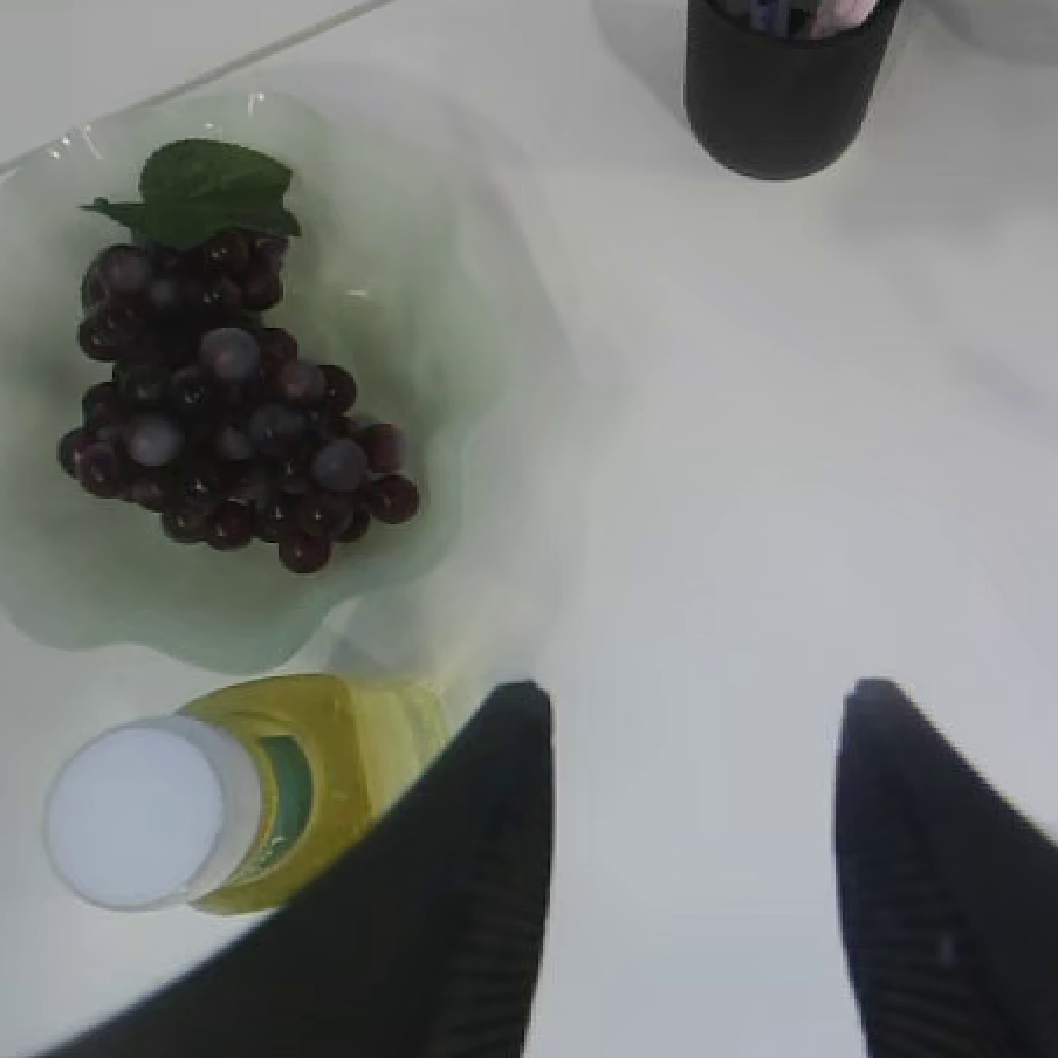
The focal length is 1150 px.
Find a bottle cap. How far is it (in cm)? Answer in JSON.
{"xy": [153, 806], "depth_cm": 24.6}
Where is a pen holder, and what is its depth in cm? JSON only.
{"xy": [778, 104], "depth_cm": 44.2}
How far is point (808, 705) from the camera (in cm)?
45.1
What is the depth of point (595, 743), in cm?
44.8
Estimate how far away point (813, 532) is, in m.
0.466
